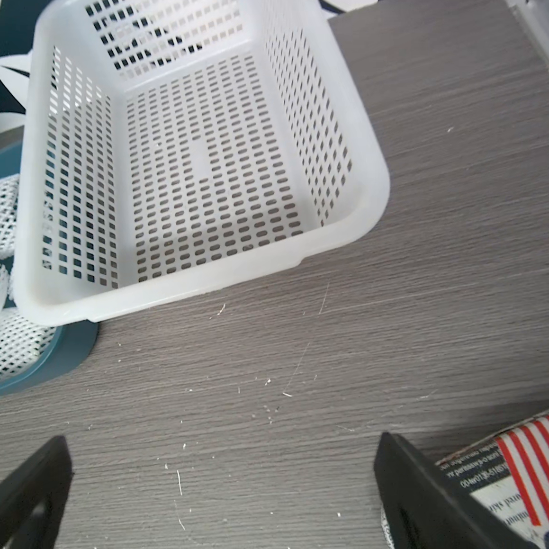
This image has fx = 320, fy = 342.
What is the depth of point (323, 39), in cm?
23.8
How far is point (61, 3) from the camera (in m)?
0.34
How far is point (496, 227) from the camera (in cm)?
25.5
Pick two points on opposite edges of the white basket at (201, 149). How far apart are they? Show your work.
Physical size ≈ 28.2 cm
Opposite edges: (22, 153), (381, 153)
Size in the image = 381 − 22 = 359 px
